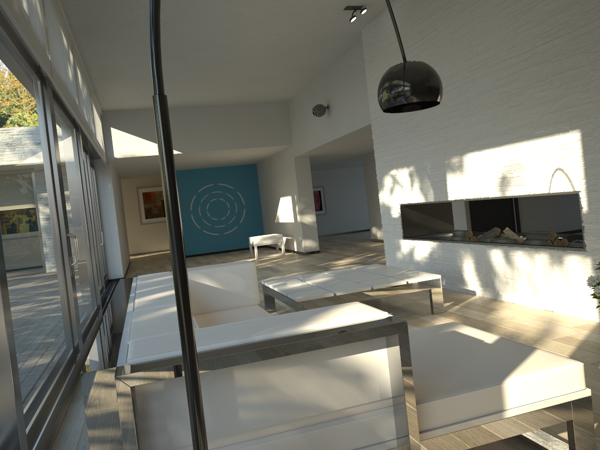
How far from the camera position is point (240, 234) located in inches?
529

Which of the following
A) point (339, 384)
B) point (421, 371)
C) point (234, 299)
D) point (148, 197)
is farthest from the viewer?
point (148, 197)

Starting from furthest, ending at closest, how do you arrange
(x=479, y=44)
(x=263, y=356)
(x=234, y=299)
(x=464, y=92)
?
(x=464, y=92) > (x=479, y=44) > (x=234, y=299) > (x=263, y=356)

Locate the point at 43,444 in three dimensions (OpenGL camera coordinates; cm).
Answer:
(-114, -101, -231)

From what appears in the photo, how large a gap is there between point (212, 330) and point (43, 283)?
1.84 metres

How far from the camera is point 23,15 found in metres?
2.94

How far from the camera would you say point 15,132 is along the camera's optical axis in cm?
270

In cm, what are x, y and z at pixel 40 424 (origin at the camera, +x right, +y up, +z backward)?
(-122, -97, -244)

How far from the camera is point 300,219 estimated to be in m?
10.3

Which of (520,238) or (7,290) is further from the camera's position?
(520,238)

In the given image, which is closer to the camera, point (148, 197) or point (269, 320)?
point (269, 320)

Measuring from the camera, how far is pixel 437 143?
506 cm

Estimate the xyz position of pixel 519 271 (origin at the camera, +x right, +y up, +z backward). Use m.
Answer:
(1.75, -0.43, -4.15)

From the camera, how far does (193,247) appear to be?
13083mm

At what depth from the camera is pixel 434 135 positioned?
5.10 meters

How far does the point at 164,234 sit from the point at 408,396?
1584 centimetres

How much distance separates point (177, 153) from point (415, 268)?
18.3ft

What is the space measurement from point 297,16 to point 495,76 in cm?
246

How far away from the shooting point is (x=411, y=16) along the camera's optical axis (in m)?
5.27

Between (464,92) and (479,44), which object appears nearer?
(479,44)

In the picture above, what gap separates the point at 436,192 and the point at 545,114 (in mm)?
1589

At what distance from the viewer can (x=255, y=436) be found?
143 centimetres

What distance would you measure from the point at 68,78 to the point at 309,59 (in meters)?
3.61
